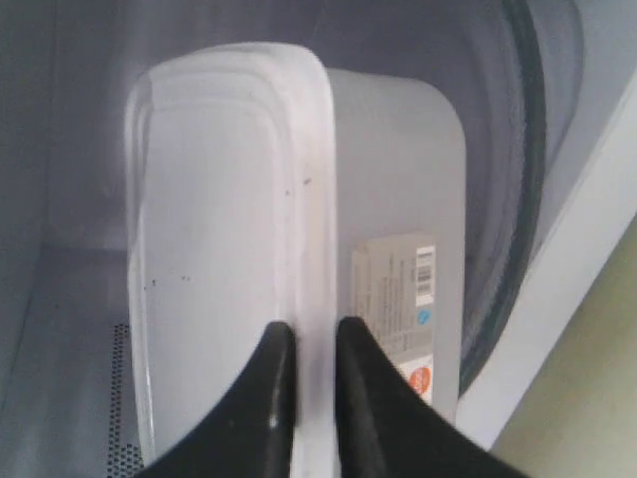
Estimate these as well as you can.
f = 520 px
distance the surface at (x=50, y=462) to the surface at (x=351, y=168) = 25 cm.
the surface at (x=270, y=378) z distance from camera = 9 cm.
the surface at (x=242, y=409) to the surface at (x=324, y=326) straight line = 3 cm.
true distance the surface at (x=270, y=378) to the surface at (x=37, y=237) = 35 cm.
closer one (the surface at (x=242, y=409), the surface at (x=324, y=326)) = The surface at (x=242, y=409).
